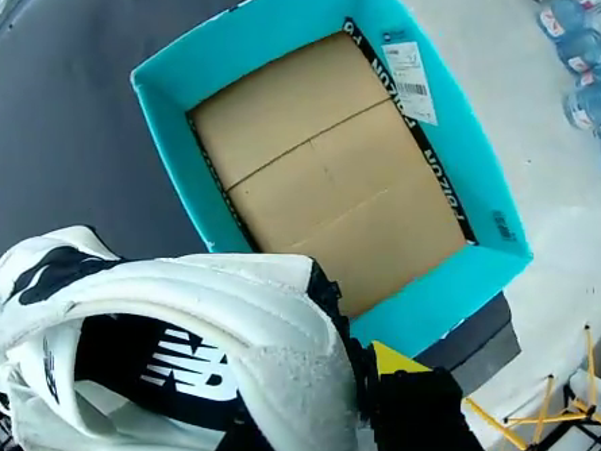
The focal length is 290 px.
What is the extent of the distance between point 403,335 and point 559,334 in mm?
1932

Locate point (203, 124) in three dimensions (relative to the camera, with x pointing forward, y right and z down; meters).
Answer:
(0.381, -0.146, -0.146)

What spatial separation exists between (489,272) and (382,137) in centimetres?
23.5

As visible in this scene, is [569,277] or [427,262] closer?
[427,262]

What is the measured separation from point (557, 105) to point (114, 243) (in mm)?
2162

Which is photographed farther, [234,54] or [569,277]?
[569,277]

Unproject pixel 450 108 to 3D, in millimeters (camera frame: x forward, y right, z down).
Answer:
(258, 156, -130)

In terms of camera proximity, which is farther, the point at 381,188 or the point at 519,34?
the point at 519,34

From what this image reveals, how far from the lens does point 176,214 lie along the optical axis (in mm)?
393

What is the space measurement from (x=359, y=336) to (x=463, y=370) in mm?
262

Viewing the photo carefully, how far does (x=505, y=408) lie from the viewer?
1.219 metres

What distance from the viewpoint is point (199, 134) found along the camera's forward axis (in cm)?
38.2

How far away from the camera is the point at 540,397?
3.982ft

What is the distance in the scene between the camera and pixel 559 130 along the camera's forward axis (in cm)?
112.2

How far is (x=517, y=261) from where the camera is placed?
25.2 centimetres

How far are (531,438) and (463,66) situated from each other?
2767mm

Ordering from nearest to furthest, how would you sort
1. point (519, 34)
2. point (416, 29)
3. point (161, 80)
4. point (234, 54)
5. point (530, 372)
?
point (416, 29)
point (161, 80)
point (234, 54)
point (519, 34)
point (530, 372)

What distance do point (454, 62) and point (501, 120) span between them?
1.301 feet

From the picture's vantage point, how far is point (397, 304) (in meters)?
0.355

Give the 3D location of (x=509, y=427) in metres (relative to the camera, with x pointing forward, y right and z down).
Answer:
(1.209, 1.412, 1.454)

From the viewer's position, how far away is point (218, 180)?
0.381 metres

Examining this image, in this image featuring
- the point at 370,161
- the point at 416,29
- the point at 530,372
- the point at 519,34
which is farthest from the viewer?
the point at 530,372

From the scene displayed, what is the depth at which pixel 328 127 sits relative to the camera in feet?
1.248
